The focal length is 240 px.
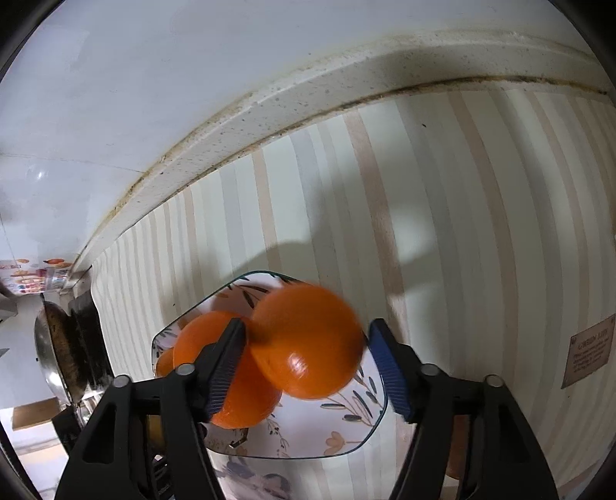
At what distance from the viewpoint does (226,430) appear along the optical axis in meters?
0.208

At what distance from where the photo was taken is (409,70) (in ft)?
0.371

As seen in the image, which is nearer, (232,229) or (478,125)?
(478,125)

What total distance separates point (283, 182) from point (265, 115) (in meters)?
0.055

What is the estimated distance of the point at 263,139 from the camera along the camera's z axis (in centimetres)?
18.3

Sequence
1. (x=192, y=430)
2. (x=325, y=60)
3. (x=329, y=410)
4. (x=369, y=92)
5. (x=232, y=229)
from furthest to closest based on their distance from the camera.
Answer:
1. (x=232, y=229)
2. (x=329, y=410)
3. (x=369, y=92)
4. (x=325, y=60)
5. (x=192, y=430)

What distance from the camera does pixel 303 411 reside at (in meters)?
0.169

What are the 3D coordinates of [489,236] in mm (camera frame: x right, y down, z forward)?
(116, -16, 118)

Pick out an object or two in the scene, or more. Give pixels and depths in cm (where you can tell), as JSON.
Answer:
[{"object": "raised pale ledge", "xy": [270, 108], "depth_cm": 14.4}, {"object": "plate", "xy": [358, 431], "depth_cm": 13.4}, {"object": "dark pan", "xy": [66, 346]}]

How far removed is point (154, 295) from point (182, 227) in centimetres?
10.8

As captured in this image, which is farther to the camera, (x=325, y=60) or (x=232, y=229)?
(x=232, y=229)

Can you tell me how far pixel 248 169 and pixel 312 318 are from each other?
14.5 cm

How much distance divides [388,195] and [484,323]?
10.8 centimetres

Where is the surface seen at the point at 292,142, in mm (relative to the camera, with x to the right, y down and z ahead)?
(-11, -94, 172)

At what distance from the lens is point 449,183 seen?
12.8cm

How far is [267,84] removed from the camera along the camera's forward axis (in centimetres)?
13.1

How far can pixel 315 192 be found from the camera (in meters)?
0.167

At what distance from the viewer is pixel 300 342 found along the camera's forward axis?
0.102 m
